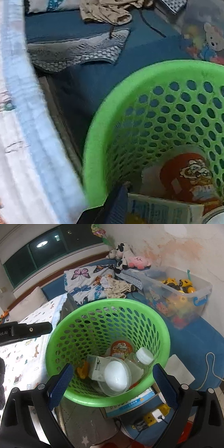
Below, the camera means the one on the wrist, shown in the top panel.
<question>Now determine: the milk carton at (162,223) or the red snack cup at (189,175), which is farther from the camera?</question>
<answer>the red snack cup</answer>
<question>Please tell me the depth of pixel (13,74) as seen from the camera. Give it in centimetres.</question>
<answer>26.4 centimetres</answer>
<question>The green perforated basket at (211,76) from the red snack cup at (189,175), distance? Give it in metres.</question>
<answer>0.136 metres</answer>
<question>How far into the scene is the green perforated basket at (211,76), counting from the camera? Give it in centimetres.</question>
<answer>27.8 centimetres</answer>
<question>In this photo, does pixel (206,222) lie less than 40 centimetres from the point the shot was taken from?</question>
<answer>yes</answer>
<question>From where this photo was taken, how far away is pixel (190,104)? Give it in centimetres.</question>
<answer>31.2 centimetres</answer>
